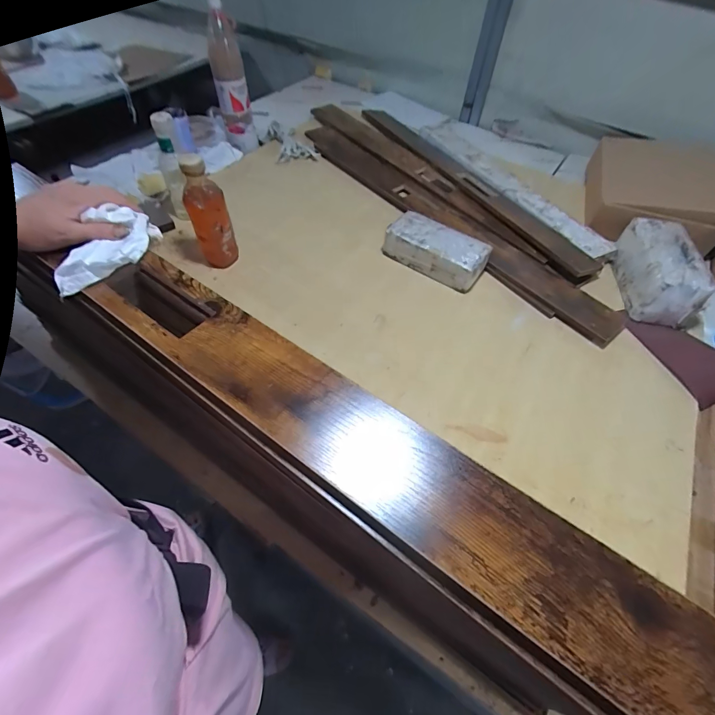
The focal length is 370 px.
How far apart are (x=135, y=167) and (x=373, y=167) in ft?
2.08

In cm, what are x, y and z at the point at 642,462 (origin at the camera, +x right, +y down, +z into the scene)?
(42.9, 15.8, 55.3)

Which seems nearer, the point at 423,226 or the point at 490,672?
the point at 490,672

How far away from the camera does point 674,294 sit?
0.66 m

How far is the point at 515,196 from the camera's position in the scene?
35.82 inches

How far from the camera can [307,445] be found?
0.29 metres

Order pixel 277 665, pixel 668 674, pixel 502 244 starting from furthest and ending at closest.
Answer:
pixel 277 665
pixel 502 244
pixel 668 674

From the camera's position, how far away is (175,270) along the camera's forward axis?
0.41m

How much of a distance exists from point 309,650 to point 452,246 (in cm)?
114.5

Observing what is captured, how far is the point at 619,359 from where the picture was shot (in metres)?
0.65

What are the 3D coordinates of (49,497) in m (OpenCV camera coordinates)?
(-0.200, 0.091, 0.239)

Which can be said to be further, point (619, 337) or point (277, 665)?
point (277, 665)

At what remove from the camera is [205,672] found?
1.125ft

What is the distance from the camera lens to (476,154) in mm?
980

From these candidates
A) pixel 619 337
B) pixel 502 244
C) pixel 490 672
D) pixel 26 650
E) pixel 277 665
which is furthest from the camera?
pixel 277 665

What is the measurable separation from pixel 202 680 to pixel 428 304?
62.5 cm

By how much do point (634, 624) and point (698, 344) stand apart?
685 mm

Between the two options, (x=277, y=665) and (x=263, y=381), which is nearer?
(x=263, y=381)

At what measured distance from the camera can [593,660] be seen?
0.736ft

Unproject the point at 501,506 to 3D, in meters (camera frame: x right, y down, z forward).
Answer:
(0.109, 0.113, 0.277)

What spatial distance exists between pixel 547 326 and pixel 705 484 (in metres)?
0.33

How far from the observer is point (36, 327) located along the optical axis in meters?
0.64

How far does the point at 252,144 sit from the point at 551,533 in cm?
115.4
